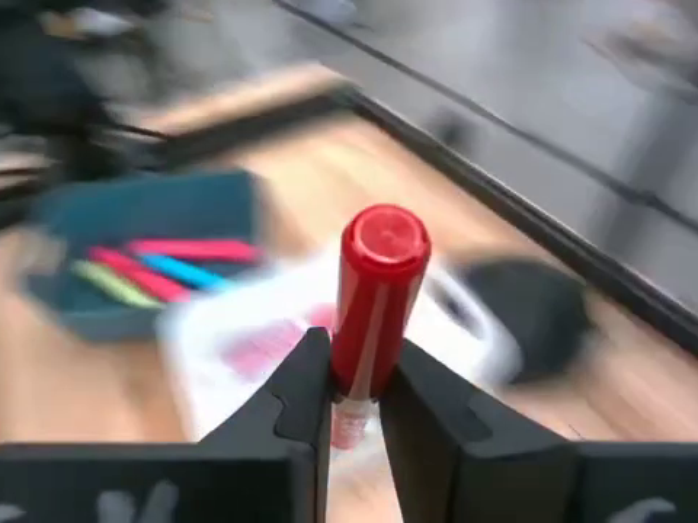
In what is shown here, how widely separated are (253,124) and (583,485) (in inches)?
25.81

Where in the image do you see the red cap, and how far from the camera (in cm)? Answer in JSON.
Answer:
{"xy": [349, 392], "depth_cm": 8.9}

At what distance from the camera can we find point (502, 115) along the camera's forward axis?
8.209 feet

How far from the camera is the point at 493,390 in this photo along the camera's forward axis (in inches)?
14.34

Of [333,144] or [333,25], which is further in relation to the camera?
[333,25]

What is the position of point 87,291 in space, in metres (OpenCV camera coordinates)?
(-0.248, 0.028, 0.428)

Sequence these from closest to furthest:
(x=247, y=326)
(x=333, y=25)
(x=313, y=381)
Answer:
(x=313, y=381)
(x=247, y=326)
(x=333, y=25)

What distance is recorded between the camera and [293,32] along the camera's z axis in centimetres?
319.4

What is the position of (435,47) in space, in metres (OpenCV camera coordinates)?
(0.558, -1.403, 3.138)

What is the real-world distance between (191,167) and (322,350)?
1.800 feet

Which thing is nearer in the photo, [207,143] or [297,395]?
[297,395]

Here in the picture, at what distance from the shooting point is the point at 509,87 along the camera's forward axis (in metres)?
2.722

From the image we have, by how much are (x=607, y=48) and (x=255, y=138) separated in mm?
3146

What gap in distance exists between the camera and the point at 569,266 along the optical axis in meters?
0.457

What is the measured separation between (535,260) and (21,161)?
2.121 feet

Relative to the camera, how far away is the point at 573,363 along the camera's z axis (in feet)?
1.188

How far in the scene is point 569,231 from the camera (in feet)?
1.551

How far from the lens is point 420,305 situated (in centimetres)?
38.8
